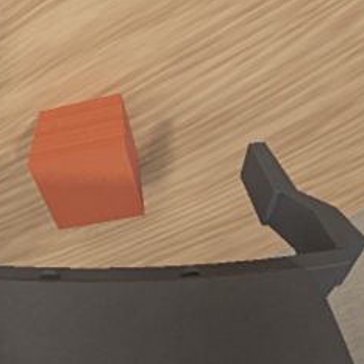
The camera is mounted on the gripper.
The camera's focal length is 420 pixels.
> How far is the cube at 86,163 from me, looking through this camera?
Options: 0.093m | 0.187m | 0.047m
0.187m
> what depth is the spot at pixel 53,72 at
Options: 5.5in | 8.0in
8.0in
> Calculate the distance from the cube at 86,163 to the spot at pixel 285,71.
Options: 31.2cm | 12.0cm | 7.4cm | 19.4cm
12.0cm
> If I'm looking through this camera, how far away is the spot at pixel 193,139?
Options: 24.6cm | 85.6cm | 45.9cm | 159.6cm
24.6cm
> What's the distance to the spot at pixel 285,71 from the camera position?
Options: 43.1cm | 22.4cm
22.4cm
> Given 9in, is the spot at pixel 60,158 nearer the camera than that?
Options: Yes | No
Yes
